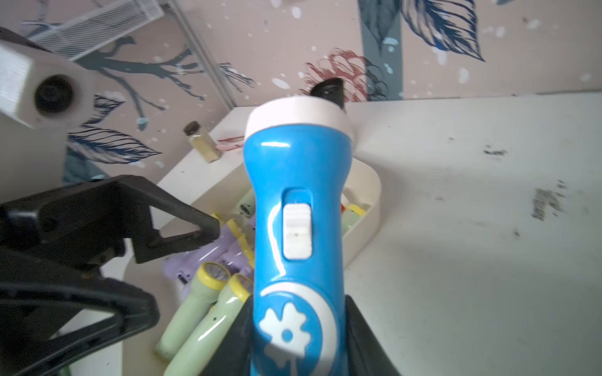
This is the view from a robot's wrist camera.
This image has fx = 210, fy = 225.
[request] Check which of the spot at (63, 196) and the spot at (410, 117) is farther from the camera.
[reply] spot at (410, 117)
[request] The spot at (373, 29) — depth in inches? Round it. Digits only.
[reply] 18
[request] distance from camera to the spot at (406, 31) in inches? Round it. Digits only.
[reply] 17
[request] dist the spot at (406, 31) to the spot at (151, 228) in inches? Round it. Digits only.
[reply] 21
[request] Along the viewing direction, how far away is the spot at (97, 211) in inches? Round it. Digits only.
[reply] 6
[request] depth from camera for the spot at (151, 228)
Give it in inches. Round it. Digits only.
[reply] 7
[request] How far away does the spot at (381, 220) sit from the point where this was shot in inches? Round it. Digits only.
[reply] 12
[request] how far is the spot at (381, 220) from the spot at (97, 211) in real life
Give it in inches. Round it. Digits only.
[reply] 12
